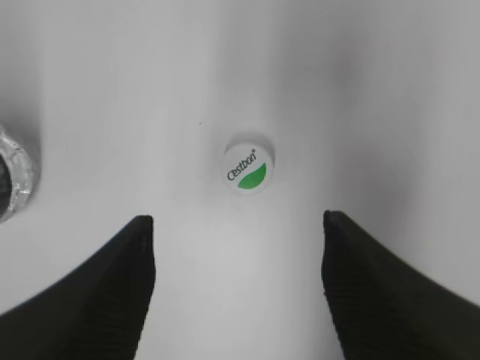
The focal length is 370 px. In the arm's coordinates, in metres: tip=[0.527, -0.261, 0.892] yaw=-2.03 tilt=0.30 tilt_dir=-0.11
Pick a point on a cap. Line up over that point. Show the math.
Cap: at (250, 168)
Going straight down, the gripper lands at: (251, 189)
Error right in the image ~ 0.000 m
Error up in the image ~ 0.012 m
Image right, in the arm's axes = (cos(yaw), sin(yaw)) = (cos(-2.03), sin(-2.03)) = (-0.443, -0.896)
Image up, in the arm's axes = (-sin(yaw), cos(yaw)) = (0.896, -0.443)
Move = error right * image right + error up * image up = 0.000 * (-0.443, -0.896) + 0.012 * (0.896, -0.443) = (0.011, -0.005) m
Target = tip + move = (0.527, -0.261) + (0.011, -0.005) = (0.538, -0.266) m
Distance to move = sqrt(0.011**2 + (-0.005)**2) = 0.012 m
Lined up to begin with (within 0.02 m)? 0.012 < 0.02, so yes
